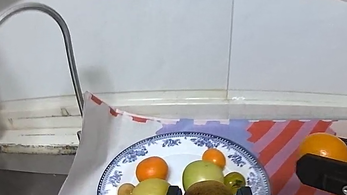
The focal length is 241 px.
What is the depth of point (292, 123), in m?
0.43
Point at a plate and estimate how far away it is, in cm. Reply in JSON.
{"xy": [253, 175], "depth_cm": 31.5}
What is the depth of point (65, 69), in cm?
36.7
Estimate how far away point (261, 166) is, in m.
0.33
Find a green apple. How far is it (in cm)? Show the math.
Pixel: (202, 173)
Edges: (181, 178), (222, 169)
Apparent span = sqrt((222 - 181)^2 + (178 - 169)^2) = 42 px
Real span: about 4.9 cm
Depth = focal length * real span / apparent span = 241 * 4.9 / 42 = 28.1 cm
